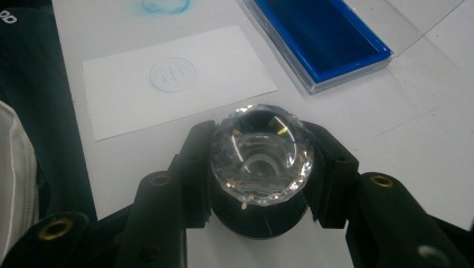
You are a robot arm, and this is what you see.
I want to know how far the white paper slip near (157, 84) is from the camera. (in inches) 8.0 in
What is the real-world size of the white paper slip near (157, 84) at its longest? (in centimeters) 14.8 cm
